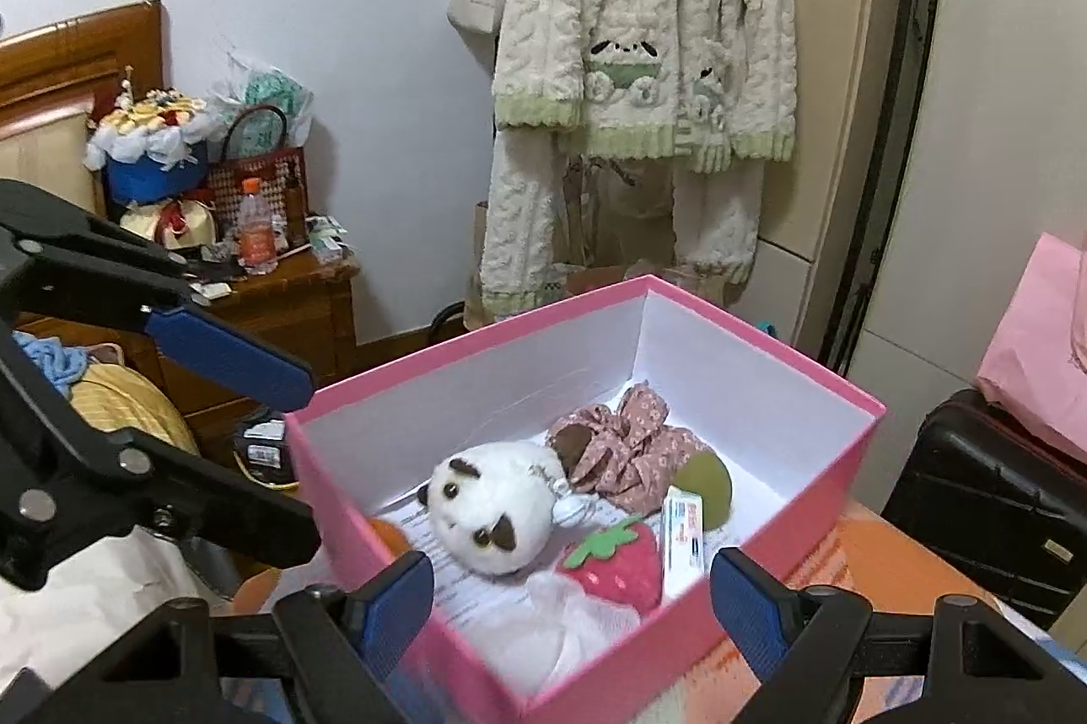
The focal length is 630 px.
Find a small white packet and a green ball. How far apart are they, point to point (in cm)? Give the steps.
Small white packet: at (682, 524), depth ≈ 35.1 cm
Green ball: at (707, 485), depth ≈ 38.7 cm
Offset across the image ≈ 2.9 cm
Depth offset = 38.7 − 35.1 = 3.6 cm
Distance = √(offset across the image² + depth offset²) = √(2.9² + 3.6²) = 4.6 cm
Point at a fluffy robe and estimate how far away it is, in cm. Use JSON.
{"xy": [639, 47], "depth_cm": 82.4}
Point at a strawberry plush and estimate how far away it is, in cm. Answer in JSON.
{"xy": [619, 560], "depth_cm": 33.4}
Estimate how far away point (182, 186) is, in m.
0.942
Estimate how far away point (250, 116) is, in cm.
100.3
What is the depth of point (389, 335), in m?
1.635
